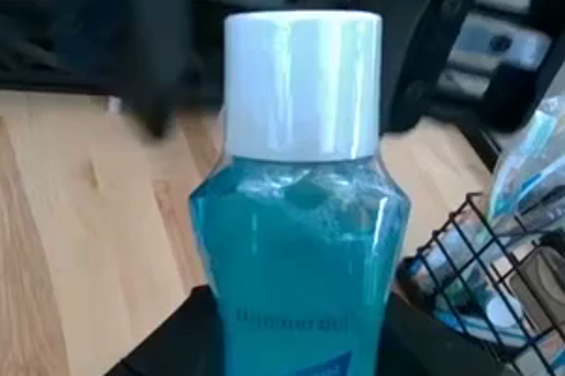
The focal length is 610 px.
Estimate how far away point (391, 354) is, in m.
0.085
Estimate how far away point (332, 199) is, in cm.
8.7
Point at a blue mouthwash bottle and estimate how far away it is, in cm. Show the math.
Position in the image: (296, 311)
Opposite edges: (208, 276), (391, 276)
Size in the image = 391 − 208 = 183 px
True size ≈ 2.8 cm
Distance = focal length × true size ÷ size in the image = 610 × 2.8 ÷ 183 = 9.3 cm
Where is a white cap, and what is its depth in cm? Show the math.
Position in the image: (304, 83)
Opposite edges: (225, 86), (378, 86)
Size in the image = 378 − 225 = 153 px
True size ≈ 2.3 cm
Distance = focal length × true size ÷ size in the image = 610 × 2.3 ÷ 153 = 9.2 cm
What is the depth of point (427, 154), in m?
0.656
